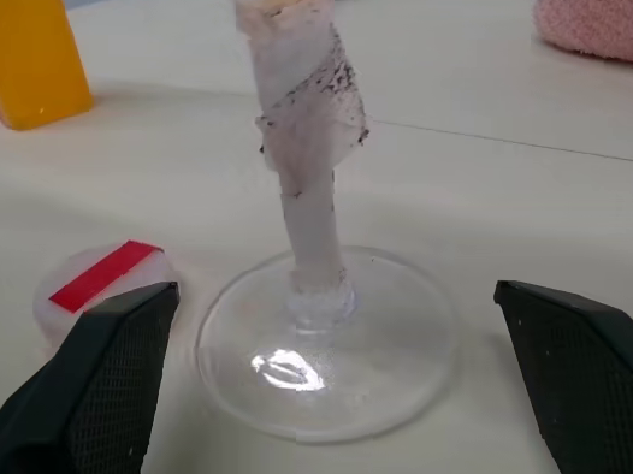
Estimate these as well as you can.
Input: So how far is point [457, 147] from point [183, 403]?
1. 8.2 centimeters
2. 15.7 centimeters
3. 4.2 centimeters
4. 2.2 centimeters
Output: 2
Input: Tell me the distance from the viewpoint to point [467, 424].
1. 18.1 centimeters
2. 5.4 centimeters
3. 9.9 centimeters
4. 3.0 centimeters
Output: 3
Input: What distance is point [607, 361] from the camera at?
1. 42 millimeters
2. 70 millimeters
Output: 2
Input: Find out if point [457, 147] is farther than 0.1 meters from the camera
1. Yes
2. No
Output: 1
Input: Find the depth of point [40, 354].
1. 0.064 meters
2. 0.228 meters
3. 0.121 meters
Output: 3
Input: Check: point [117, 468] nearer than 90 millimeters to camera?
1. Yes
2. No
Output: 1
